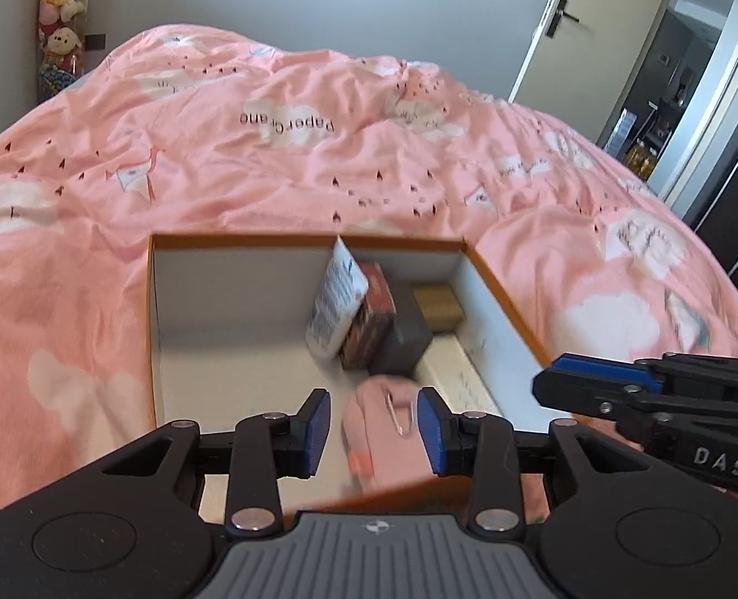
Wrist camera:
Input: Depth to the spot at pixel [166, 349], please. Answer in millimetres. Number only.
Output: 336
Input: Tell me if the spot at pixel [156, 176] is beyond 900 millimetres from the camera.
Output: No
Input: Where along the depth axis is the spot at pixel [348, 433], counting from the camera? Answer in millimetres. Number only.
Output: 311
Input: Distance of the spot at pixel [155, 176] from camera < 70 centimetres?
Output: Yes
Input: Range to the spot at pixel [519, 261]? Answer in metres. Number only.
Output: 0.509
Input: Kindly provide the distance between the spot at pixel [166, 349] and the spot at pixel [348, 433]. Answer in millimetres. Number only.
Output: 177
